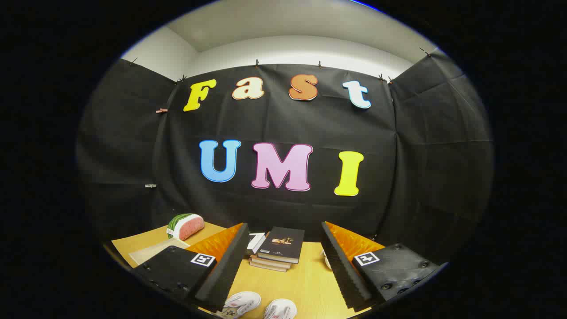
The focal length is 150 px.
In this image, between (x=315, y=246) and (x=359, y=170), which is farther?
(x=359, y=170)

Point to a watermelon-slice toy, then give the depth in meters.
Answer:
(186, 226), 0.569 meters

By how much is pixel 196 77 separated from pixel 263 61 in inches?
26.44

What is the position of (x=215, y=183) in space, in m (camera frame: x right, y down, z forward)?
(-0.475, 0.141, 0.876)

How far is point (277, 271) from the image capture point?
43.8cm

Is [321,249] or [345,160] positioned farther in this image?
[345,160]

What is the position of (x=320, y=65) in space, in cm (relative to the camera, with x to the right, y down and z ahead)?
(25.8, -90.5, 87.0)

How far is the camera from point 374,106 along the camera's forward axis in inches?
32.59

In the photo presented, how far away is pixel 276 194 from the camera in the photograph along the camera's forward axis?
852 mm

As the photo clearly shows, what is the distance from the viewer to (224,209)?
865 millimetres

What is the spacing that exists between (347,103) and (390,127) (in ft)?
1.20

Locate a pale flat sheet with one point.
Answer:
(153, 251)

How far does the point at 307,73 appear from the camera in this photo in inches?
34.16

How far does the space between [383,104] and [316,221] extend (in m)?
1.07

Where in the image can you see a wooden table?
[305,279]

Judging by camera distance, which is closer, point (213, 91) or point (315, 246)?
point (315, 246)

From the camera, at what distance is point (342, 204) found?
83.4 cm

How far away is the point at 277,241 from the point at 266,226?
32.4 cm

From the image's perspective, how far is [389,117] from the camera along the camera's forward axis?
81.6cm

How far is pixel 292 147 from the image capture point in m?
0.85
